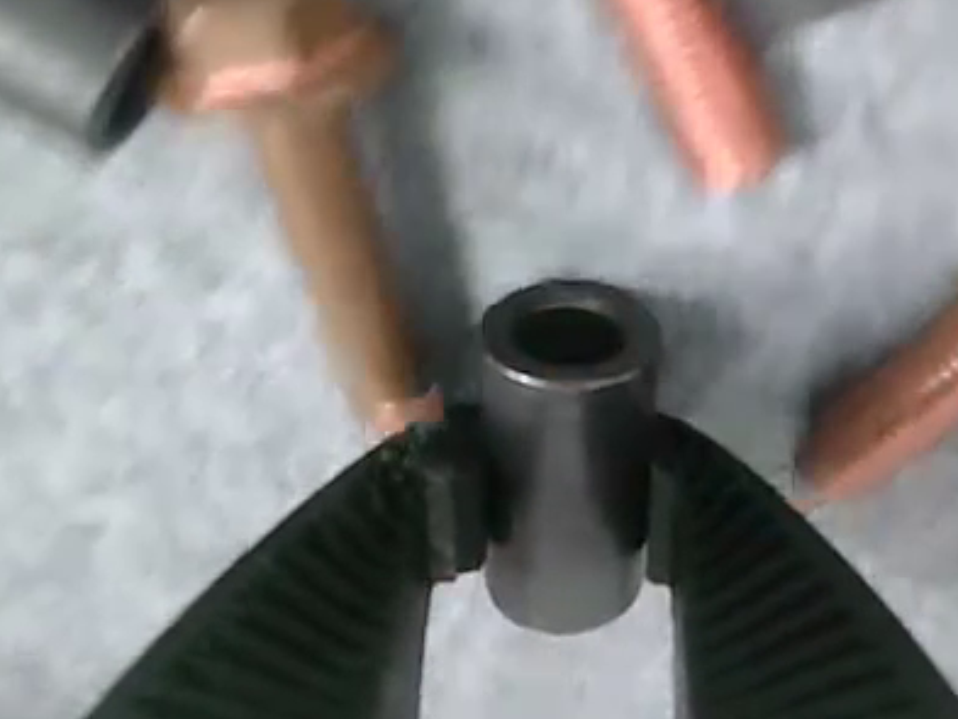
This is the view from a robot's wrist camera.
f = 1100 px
How far back from the lens is the dark sleeve at <569, 388> in millimetres? Tell me briefly.

It's about 100 mm away.

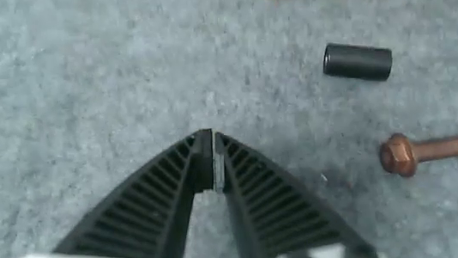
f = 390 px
How far back from the lens is the loose sleeve at <357, 61> in millimetres? Tell me briefly.

It's about 212 mm away.

